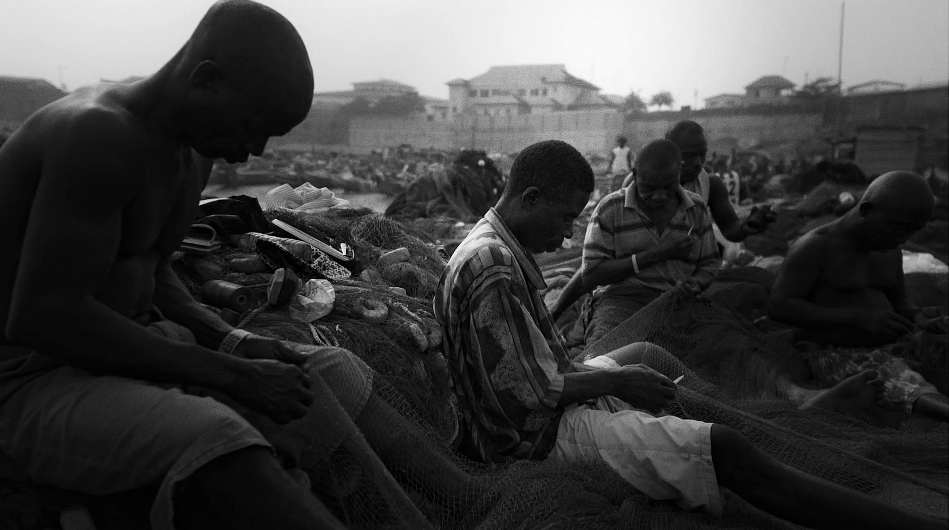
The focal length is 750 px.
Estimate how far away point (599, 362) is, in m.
2.960
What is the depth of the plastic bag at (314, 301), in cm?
338.1
